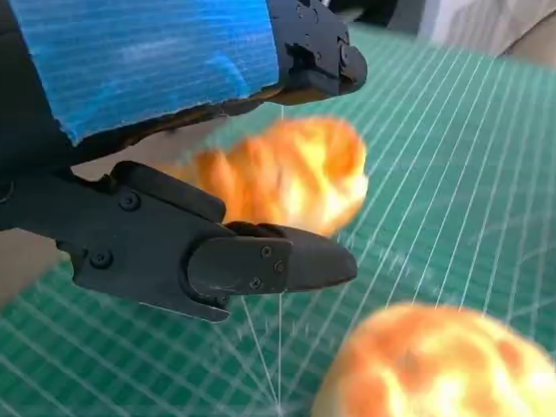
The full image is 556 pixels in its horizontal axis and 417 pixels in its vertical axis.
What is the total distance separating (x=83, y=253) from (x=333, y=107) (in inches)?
8.85

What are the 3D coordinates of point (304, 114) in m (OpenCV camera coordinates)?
(0.019, -0.065, 0.267)

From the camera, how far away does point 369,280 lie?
0.571 ft

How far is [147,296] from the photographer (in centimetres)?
8.4

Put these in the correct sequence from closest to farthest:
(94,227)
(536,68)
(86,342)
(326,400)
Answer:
(94,227) → (326,400) → (86,342) → (536,68)

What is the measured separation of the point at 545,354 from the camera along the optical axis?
5.89 inches

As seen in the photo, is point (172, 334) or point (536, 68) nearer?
point (172, 334)

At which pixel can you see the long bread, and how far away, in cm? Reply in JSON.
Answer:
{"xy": [293, 172], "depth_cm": 16.9}

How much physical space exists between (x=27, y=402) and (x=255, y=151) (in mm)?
126

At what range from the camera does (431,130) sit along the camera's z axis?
253 mm

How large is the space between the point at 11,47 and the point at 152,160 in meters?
0.188

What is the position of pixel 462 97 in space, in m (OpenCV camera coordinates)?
(0.136, -0.082, 0.282)

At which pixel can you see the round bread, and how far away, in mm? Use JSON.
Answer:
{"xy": [448, 373], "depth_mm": 97}

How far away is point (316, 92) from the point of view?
0.111 meters

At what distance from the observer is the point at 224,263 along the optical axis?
92 millimetres

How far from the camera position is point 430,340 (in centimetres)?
10.4

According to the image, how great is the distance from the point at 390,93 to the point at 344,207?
14.6 centimetres

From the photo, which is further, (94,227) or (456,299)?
(456,299)

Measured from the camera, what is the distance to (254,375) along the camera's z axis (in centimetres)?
14.6
